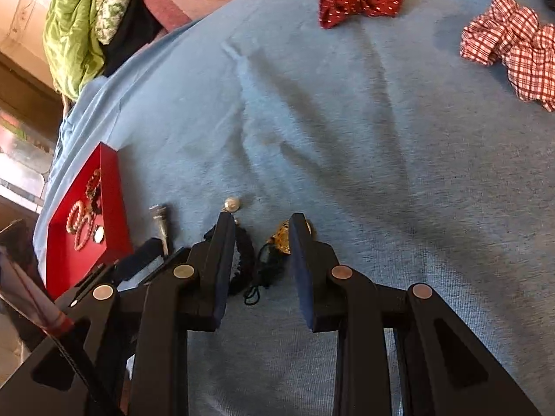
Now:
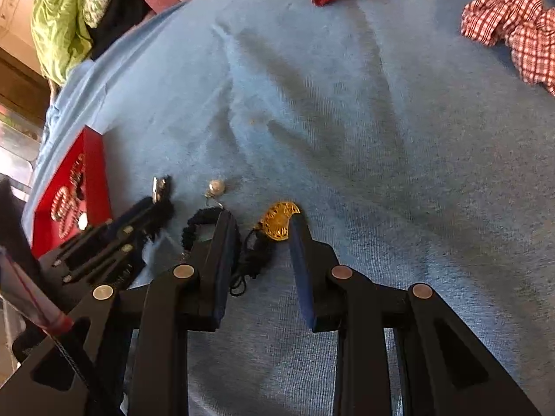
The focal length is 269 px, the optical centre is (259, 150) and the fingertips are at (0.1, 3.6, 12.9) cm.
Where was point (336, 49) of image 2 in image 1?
[343, 71]
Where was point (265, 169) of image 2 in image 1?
[277, 188]
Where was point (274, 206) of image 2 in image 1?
[286, 222]
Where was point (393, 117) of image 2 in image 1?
[396, 137]
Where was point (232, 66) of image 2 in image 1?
[244, 87]
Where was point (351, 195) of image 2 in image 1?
[357, 213]
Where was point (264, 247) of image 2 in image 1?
[277, 260]
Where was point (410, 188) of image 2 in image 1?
[411, 204]
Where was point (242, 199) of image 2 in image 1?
[255, 216]
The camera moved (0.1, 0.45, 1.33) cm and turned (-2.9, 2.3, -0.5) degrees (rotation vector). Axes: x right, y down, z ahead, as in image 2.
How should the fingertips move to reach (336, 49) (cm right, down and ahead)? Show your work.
In image 1: (343, 71)
Lens distortion: small
Without the rotation = (343, 71) rotated by (2.9, -2.3, 0.5) degrees = (333, 58)
Disparity in y = 58 − 49 = 9 px, too small to triangulate
Depth by eye ≈ 19.6 cm
Right of the camera ≈ 6.1 cm
Down from the camera ≈ -8.1 cm
Offset = (right, down, depth) − fingertips = (6.1, -8.1, 19.6) − (0.1, 3.6, 12.9) = (6.0, -11.7, 6.7) cm
Between the fingers? no
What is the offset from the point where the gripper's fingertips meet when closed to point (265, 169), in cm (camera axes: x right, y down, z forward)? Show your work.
In image 1: (277, 188)
Lens distortion: small
Without the rotation = (277, 188) rotated by (2.9, -2.3, 0.5) degrees = (266, 174)
Disparity in y = 174 − 169 = 5 px, too small to triangulate
Depth by eye ≈ 18.3 cm
Right of the camera = (x − centre x) × depth ÷ focal length = (265 − 259) × 18.3 ÷ 269 = 0.4 cm
Down from the camera = (y − centre y) × depth ÷ focal length = (169 − 150) × 18.3 ÷ 269 = 1.3 cm
Offset = (right, down, depth) − fingertips = (0.4, 1.3, 18.3) − (0.1, 3.6, 12.9) = (0.3, -2.3, 5.4) cm
Between the fingers? no
